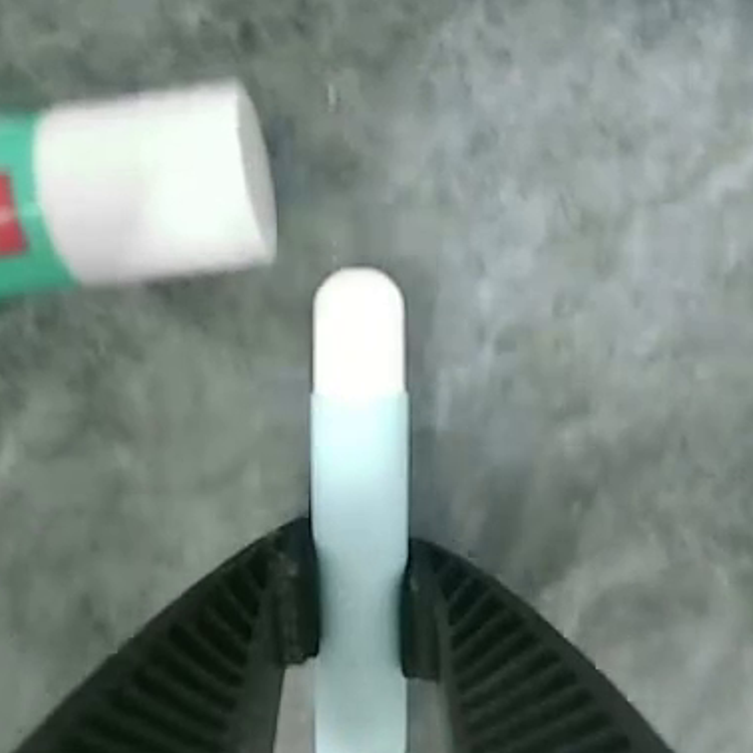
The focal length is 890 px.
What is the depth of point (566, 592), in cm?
12.8
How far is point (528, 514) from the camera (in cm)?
12.5
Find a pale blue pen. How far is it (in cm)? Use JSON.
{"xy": [359, 435], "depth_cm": 11.6}
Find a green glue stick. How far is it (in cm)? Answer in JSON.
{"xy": [28, 206], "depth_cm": 9.8}
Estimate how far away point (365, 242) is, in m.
0.115
